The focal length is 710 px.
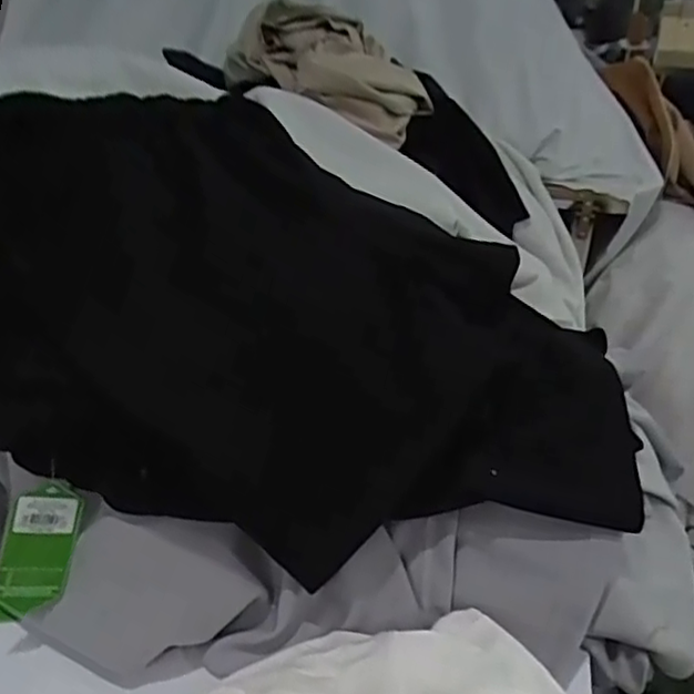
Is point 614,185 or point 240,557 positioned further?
point 614,185

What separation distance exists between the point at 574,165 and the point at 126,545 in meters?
1.16

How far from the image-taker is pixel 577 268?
3.873ft

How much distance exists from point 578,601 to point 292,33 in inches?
35.29

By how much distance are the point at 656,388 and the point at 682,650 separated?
789mm

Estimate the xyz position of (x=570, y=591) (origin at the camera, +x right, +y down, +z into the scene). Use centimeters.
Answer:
(17.0, 18.6, 53.9)

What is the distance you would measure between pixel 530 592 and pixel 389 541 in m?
0.11

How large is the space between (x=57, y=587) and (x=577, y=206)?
43.79 inches

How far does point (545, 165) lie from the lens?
137.7cm

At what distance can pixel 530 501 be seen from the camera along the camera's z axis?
534 mm

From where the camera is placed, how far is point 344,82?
993 mm

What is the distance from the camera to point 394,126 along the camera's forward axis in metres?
1.04

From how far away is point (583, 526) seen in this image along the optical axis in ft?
1.76

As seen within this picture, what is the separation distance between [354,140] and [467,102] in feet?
1.65

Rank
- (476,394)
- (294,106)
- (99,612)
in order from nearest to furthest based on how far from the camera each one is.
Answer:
1. (99,612)
2. (476,394)
3. (294,106)

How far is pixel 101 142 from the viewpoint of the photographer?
0.52 metres

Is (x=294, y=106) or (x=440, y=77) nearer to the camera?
(x=294, y=106)

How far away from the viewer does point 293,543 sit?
1.686ft

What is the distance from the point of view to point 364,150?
0.96 metres

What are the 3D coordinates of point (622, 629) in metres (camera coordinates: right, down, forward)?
(0.208, 0.212, 0.533)

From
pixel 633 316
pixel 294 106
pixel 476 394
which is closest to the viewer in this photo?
pixel 476 394

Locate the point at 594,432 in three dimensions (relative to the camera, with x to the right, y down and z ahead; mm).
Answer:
(207, 72, 587)

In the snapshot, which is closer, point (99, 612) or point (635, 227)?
point (99, 612)
